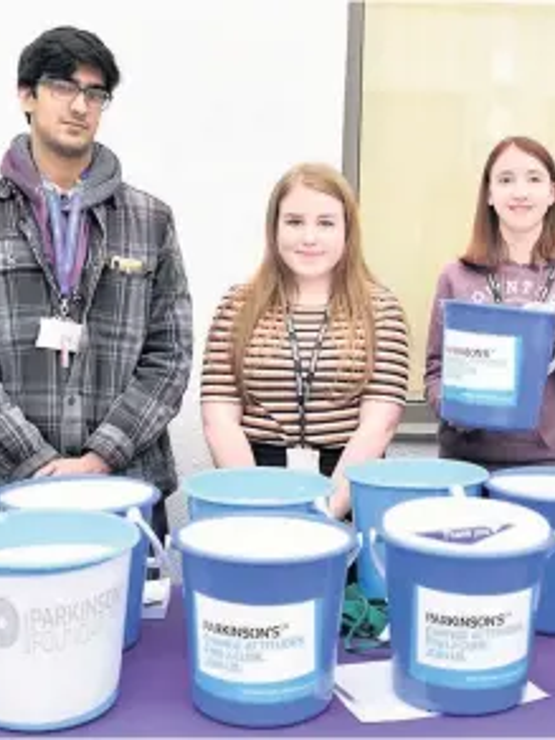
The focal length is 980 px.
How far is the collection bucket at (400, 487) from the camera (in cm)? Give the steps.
Endpoints: (383, 458), (383, 599)
Real size ~ 18.5 cm
Apparent size = 599 - 458 = 141 px
Depth = focal length * real size / apparent size = 980 * 18.5 / 141 = 128.6 cm
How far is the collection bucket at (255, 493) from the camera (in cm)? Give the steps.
Endpoints: (181, 489), (330, 486)
Real size ~ 19.6 cm
Apparent size = sqrt((330 - 181)**2 + (489 - 486)**2) = 149 px
Depth = focal length * real size / apparent size = 980 * 19.6 / 149 = 128.9 cm
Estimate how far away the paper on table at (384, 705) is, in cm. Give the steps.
Endpoints: (336, 697), (532, 681)
Real size ~ 22.2 cm
Apparent size = sqrt((532 - 336)**2 + (697 - 681)**2) = 197 px
Depth = focal length * real size / apparent size = 980 * 22.2 / 197 = 110.4 cm
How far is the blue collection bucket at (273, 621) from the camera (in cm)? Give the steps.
Endpoints: (263, 514), (263, 728)
Real size ~ 21.7 cm
Apparent size = 728 - 514 = 214 px
Depth = focal length * real size / apparent size = 980 * 21.7 / 214 = 99.4 cm
